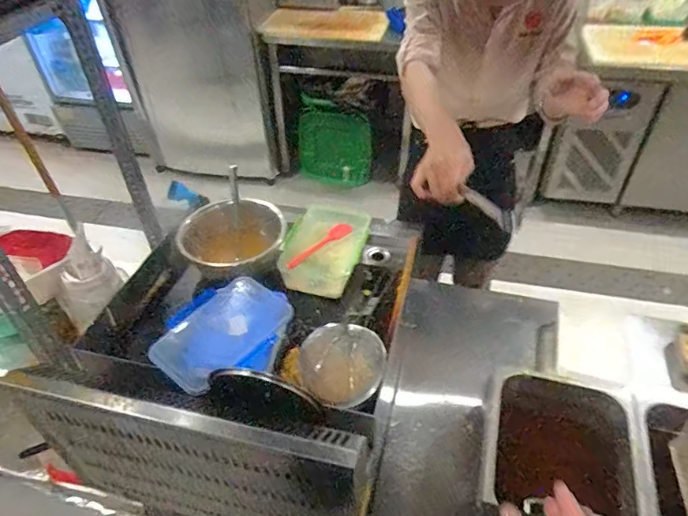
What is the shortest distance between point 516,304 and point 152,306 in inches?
35.67

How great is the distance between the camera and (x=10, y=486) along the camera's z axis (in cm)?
154.4

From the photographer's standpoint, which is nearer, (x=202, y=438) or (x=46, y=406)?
(x=202, y=438)

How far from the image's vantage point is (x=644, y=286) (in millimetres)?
2171

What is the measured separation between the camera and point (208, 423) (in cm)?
75.7

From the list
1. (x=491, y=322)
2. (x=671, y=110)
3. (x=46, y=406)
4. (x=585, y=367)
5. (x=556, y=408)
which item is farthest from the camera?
(x=671, y=110)

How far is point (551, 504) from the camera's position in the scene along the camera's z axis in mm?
407

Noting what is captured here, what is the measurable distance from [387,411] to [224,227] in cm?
59.2

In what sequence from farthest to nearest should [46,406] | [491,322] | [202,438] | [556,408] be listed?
[491,322] > [556,408] > [46,406] > [202,438]

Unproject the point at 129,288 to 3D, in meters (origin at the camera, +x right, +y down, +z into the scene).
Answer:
(-0.457, 0.065, 1.050)

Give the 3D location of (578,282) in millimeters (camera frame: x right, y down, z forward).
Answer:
(1057, 112, 2224)

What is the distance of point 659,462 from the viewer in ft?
2.915

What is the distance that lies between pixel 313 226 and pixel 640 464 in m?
0.819

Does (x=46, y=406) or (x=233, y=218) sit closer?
(x=46, y=406)

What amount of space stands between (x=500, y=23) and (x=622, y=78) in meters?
1.366

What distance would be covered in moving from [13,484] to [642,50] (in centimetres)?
289.9

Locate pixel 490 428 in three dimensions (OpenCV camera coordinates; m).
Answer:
(0.306, 0.356, 1.034)

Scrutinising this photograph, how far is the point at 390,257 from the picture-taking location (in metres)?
1.255

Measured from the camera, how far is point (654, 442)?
0.915m

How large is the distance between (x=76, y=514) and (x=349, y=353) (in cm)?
115.6

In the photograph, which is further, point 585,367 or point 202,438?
point 585,367

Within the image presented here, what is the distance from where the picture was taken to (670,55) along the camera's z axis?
2.191 m

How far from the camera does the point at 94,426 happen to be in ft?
2.749
